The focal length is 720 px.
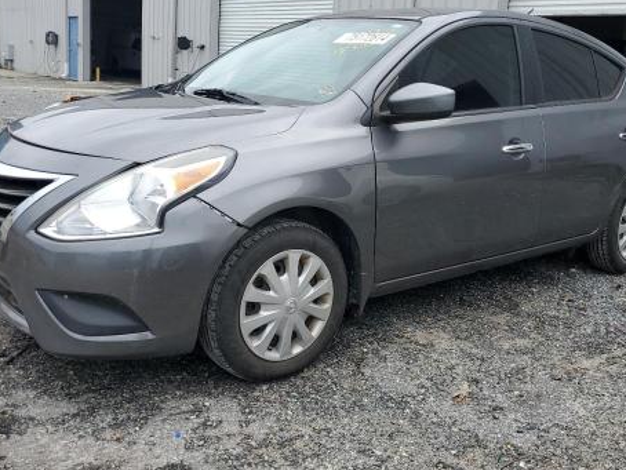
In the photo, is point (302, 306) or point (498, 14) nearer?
point (302, 306)

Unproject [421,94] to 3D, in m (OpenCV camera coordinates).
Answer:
(0.47, -0.62, 3.13)

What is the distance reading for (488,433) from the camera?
275cm

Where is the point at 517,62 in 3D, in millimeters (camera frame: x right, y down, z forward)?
(1127, -949, 3901)

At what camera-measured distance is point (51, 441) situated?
102 inches

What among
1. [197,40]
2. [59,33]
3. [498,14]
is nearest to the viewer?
[498,14]

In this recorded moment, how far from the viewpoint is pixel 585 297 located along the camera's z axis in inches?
170

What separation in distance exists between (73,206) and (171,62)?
1666cm

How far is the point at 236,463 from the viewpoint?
2504mm

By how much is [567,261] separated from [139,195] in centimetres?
335

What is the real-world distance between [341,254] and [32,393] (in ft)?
4.47

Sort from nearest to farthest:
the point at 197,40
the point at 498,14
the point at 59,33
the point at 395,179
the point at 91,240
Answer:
the point at 91,240 → the point at 395,179 → the point at 498,14 → the point at 197,40 → the point at 59,33

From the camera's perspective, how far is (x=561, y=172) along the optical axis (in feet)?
13.0

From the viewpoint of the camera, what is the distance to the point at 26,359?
3.19 metres

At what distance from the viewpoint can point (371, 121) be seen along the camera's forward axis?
10.4 feet

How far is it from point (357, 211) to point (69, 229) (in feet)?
3.83

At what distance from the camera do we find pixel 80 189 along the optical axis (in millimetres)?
2637

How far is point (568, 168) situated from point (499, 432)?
1834mm

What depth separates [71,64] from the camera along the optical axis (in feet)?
81.7

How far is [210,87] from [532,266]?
8.15 ft

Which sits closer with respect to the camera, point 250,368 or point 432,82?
point 250,368

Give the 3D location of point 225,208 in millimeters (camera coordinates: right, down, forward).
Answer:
(-324, -98, 2692)
